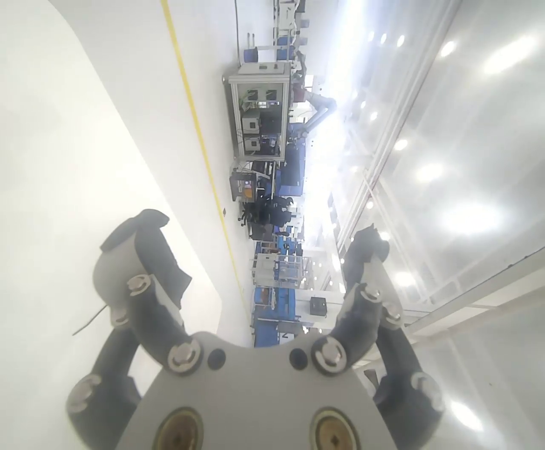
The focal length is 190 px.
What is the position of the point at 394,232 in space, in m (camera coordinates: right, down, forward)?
(5.797, 0.368, 8.281)

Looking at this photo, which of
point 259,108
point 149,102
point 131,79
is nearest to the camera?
point 131,79

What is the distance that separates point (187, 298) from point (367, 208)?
406.77 inches

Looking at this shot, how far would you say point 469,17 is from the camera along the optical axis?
18.466 feet

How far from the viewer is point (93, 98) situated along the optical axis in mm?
256

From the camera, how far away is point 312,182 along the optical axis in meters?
9.19

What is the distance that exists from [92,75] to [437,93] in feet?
32.64

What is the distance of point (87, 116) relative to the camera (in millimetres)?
251

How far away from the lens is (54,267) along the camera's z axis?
22.2 cm

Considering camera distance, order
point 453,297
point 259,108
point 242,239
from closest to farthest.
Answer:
point 259,108 < point 242,239 < point 453,297

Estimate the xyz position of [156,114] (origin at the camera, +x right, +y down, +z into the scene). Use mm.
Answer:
(-754, -776, 1356)

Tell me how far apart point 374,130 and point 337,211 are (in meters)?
4.02

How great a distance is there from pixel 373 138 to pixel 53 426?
36.182 ft

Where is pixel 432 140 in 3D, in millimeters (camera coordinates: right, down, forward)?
(6105, -2969, 6785)

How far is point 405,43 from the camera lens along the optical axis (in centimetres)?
706.0

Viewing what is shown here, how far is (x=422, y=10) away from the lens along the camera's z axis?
6428 mm

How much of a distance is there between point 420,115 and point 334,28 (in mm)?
4689

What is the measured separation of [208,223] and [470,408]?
31.898 ft

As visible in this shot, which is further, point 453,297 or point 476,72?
point 453,297

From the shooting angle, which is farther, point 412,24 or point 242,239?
point 412,24

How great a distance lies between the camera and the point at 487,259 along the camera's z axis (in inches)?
214.01

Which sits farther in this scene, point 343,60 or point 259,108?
point 343,60

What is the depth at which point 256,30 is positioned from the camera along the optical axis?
4.52 m
